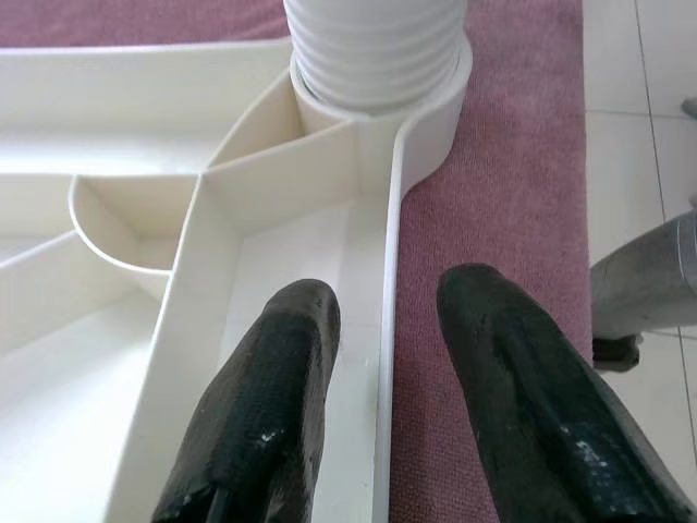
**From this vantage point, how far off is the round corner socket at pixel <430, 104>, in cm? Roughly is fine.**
Approximately 13 centimeters

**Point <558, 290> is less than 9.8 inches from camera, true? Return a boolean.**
True

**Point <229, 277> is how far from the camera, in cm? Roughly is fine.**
Approximately 16 centimeters

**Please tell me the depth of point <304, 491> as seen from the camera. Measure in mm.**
Approximately 63 millimeters

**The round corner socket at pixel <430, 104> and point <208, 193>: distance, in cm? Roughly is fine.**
Approximately 8 centimeters

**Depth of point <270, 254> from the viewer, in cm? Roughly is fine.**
Approximately 16 centimeters

